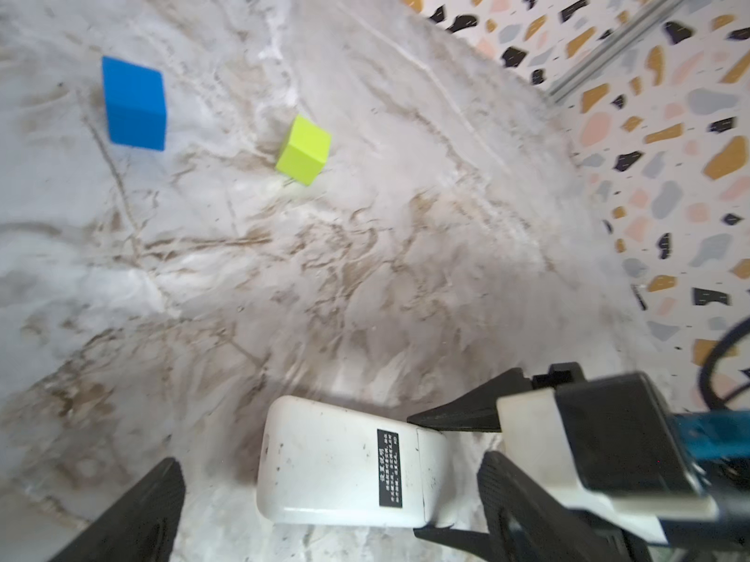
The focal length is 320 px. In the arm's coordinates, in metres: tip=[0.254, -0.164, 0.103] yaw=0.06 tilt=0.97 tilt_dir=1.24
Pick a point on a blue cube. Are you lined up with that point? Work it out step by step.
Blue cube: pixel (134, 85)
Going straight down, the gripper lands at: (238, 460)
Error right in the image ≈ -0.085 m
Error up in the image ≈ 0.180 m
Image right, in the arm's axes = (cos(yaw), sin(yaw)) = (cos(0.06), sin(0.06)) = (0.998, 0.060)
Image up, in the arm's axes = (-sin(yaw), cos(yaw)) = (-0.060, 0.998)
Move = error right × image right + error up × image up = -0.085 × (0.998, 0.060) + 0.180 × (-0.060, 0.998) = (-0.096, 0.175) m
Goal = tip + move = (0.254, -0.164) + (-0.096, 0.175) = (0.158, 0.011) m
Length of the move = √((-0.096)² + 0.175²) = 0.200 m
Lined up (within 0.02 m)? 0.200 ≥ 0.02, so no
